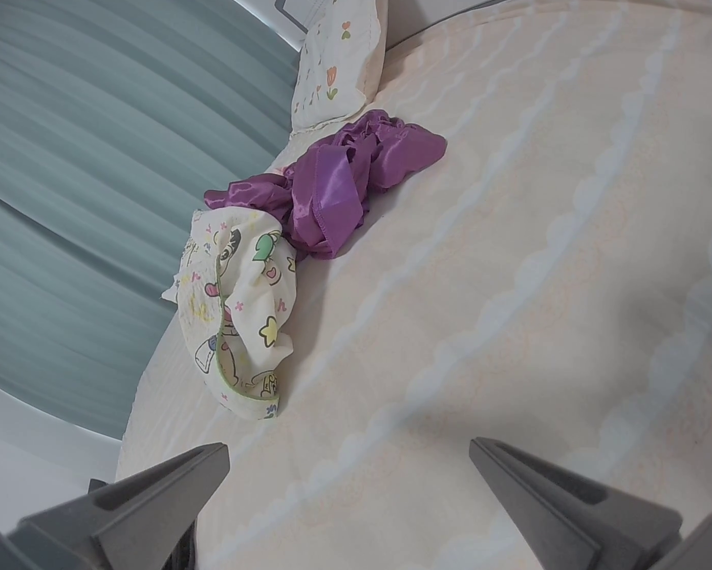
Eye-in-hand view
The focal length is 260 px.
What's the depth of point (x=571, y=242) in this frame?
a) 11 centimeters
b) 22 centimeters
a
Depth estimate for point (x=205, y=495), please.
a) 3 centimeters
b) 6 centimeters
b
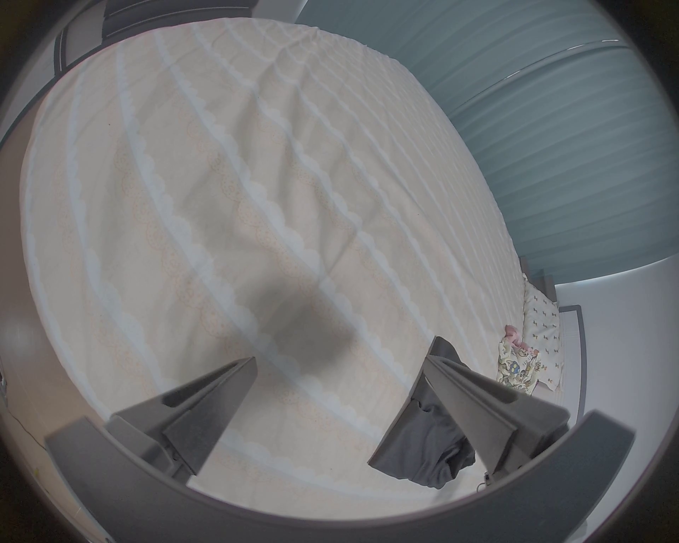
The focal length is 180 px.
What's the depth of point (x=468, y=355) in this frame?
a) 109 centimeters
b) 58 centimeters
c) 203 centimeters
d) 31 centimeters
d
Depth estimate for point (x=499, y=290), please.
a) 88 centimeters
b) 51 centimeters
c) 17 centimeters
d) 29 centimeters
b
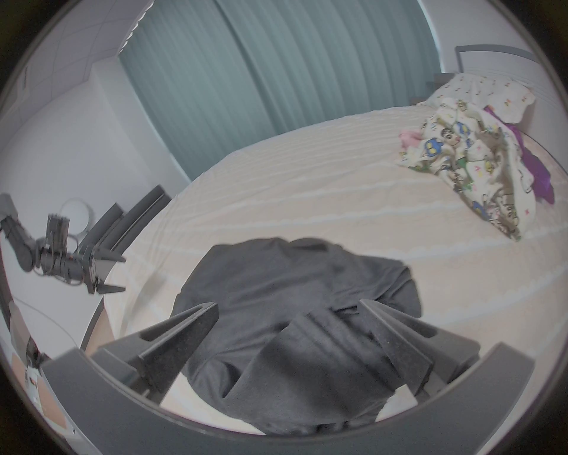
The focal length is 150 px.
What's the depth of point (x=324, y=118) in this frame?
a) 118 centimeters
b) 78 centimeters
a
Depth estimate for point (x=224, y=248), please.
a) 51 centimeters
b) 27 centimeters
b
